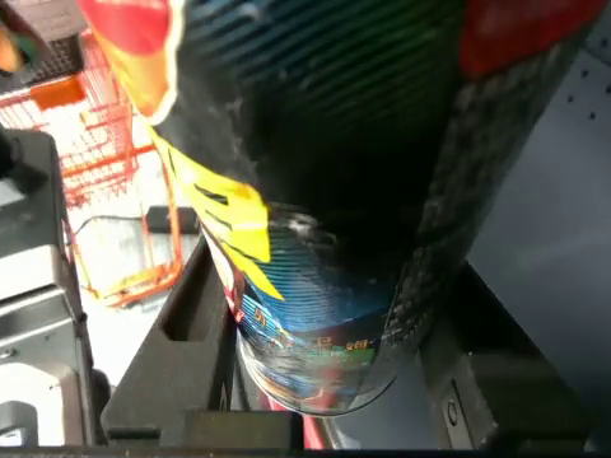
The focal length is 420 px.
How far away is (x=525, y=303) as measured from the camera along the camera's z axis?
27.2 centimetres

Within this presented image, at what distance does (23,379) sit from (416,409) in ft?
1.089

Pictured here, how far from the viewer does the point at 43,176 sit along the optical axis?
19.38 inches

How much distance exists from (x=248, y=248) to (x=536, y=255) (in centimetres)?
28.3

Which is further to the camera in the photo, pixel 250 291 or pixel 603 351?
pixel 603 351

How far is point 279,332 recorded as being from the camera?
84 millimetres

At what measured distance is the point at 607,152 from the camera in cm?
31.8

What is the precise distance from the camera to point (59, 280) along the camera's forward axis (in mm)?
408

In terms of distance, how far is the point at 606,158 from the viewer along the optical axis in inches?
12.59

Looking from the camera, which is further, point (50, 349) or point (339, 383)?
point (50, 349)

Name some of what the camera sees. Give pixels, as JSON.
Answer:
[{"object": "can", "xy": [321, 229]}, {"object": "orange wire cart", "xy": [112, 178]}]

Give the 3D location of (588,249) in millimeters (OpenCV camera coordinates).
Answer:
(195, 14, 293)

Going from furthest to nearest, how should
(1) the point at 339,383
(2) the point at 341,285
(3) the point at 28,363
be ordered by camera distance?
(3) the point at 28,363 > (1) the point at 339,383 > (2) the point at 341,285

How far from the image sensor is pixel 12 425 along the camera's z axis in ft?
1.110

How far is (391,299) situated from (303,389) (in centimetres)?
4.4

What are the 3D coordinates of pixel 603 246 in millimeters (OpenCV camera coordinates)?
(205, 12, 294)

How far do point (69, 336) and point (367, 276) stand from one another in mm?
423

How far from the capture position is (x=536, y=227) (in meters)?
0.305
